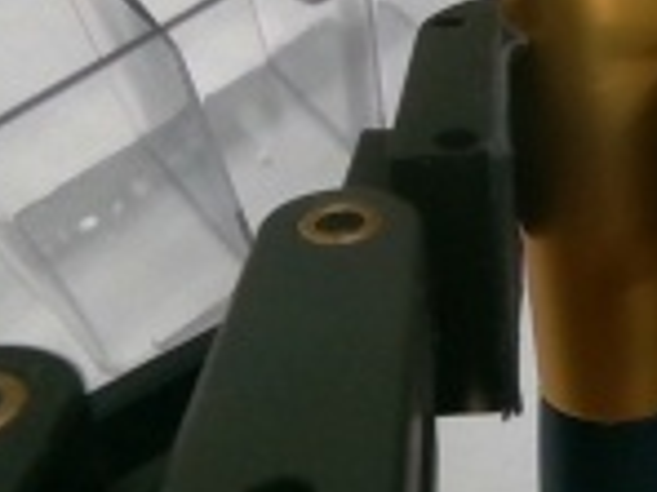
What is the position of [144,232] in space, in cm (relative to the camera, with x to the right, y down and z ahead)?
(-3.6, -0.3, 21.4)

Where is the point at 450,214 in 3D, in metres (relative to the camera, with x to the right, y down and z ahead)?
(0.011, -0.003, 0.084)

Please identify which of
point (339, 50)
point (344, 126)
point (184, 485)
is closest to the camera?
point (184, 485)

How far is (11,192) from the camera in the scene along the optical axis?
17.9 centimetres

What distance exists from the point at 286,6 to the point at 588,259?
10.0 centimetres

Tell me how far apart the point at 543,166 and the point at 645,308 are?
20mm

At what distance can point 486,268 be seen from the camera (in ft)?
0.28

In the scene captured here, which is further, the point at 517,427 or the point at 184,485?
the point at 517,427

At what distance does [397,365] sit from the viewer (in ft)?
0.22

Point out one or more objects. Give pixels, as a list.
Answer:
- clear organizer (59, 59)

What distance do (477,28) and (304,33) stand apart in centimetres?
9.4

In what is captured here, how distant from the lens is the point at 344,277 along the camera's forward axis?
7.5 centimetres

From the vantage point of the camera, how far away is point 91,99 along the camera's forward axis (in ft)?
0.57

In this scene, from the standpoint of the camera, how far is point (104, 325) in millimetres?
258

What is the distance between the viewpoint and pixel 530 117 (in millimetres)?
103

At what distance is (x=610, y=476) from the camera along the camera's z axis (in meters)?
0.11

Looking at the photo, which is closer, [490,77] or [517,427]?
[490,77]

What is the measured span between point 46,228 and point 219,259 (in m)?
0.07
